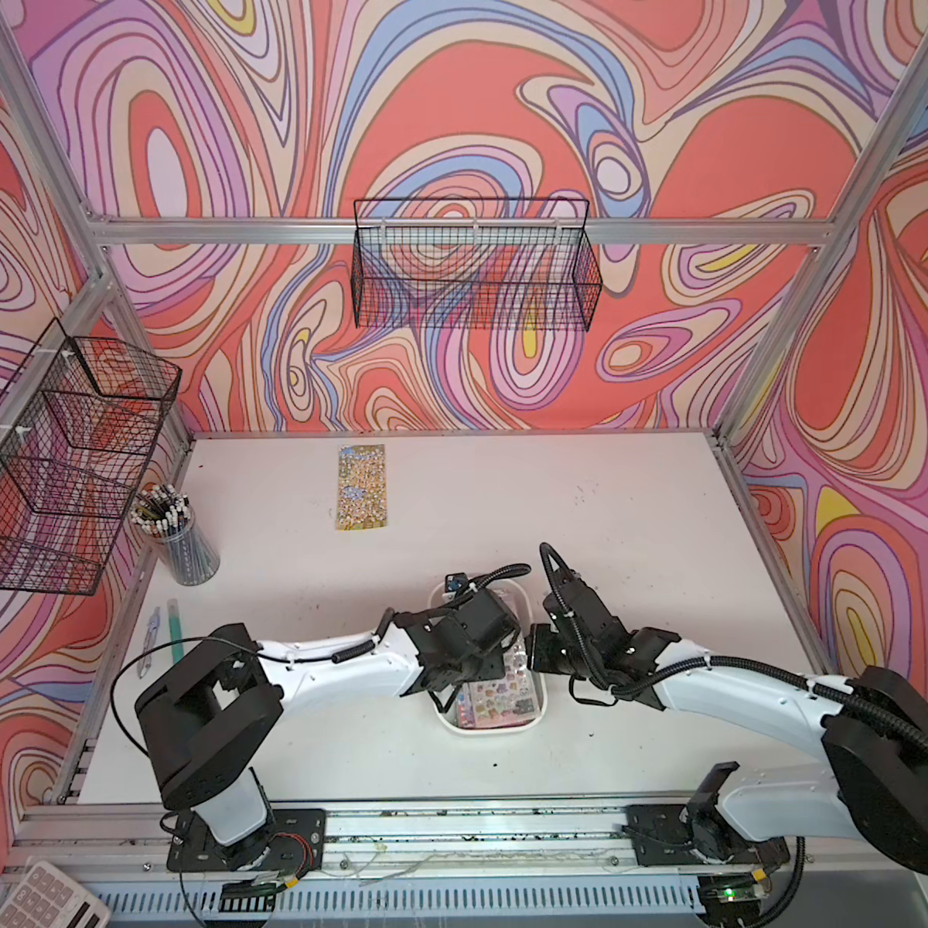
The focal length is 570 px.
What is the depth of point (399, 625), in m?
0.606
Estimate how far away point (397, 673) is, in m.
0.564
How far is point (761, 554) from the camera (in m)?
1.041
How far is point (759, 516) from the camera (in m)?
1.150
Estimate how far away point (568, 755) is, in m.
0.823
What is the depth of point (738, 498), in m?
1.146
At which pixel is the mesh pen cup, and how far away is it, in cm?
(197, 562), 96.6 cm
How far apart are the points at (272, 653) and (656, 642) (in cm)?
41.9
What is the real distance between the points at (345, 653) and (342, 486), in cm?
63.0
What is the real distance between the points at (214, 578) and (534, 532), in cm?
58.9
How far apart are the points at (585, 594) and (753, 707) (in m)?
0.209
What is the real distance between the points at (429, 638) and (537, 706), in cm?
27.6
